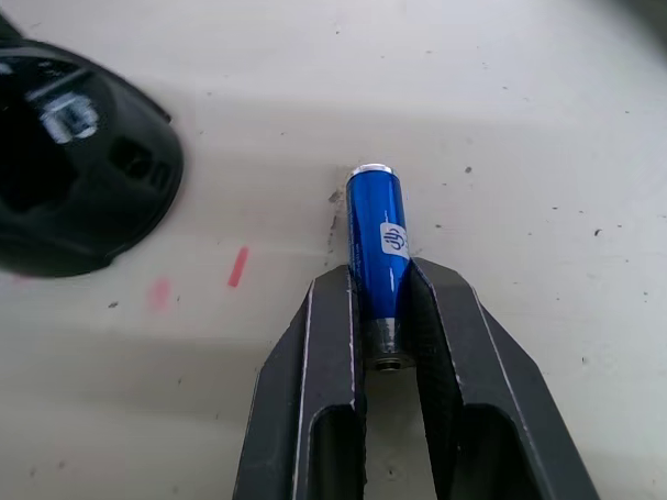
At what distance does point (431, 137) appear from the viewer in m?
0.125

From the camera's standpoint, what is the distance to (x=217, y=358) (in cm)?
9.4

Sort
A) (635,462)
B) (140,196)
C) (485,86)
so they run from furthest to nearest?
(485,86)
(140,196)
(635,462)

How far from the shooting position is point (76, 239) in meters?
0.101

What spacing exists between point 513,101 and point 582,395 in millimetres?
88

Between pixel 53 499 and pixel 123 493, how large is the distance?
0.044 feet

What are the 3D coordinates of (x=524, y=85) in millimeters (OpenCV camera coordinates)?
(61, -53, 135)

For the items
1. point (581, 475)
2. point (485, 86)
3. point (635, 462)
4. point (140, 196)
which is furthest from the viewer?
point (485, 86)

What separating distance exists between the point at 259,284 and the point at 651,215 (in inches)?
4.12

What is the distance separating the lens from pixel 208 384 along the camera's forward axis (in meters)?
0.091

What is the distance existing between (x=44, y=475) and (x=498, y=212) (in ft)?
0.387

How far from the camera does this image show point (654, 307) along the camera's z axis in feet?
0.328

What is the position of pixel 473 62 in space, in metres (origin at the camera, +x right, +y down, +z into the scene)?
(0.046, -0.063, 0.141)

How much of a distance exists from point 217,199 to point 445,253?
6.1 cm

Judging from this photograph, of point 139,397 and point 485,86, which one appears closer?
point 139,397

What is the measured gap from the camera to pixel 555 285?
0.336 ft

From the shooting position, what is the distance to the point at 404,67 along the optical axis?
0.139 m

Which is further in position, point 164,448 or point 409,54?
point 409,54

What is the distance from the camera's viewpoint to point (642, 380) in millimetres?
92

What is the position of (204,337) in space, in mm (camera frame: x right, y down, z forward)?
(-29, 20, 97)

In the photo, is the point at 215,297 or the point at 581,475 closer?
the point at 581,475

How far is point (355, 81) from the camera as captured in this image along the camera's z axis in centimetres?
13.6

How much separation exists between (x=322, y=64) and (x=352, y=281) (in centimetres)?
8.4
